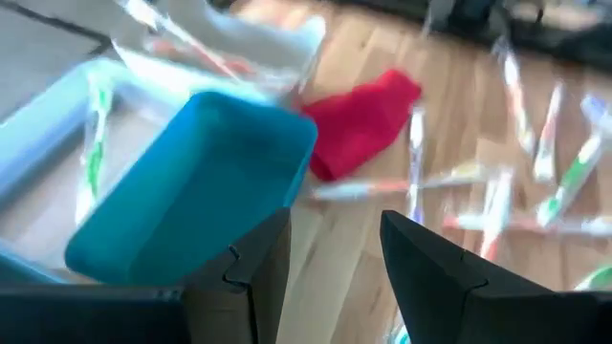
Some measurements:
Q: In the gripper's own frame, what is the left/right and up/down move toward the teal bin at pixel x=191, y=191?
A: Left by 12.7 centimetres; down by 6.6 centimetres.
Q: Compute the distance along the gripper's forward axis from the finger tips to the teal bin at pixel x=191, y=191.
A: About 18.7 centimetres.
